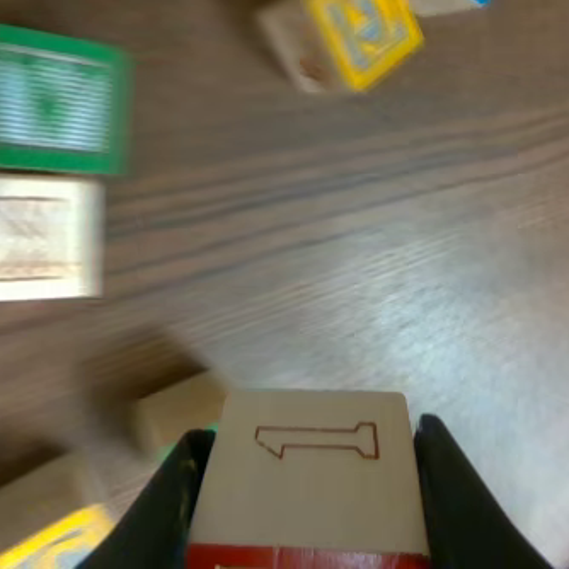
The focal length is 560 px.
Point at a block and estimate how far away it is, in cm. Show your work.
Location: (17, 220)
Edges: (17, 176), (17, 298)
Size in pixels = 298 − 176 = 122 px
Actual size ≈ 3.0 cm
Distance = focal length × actual size / size in pixels = 560 × 3.0 / 122 = 13.8 cm
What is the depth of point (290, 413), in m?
0.09
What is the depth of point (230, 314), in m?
0.20
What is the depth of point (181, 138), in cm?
17.5
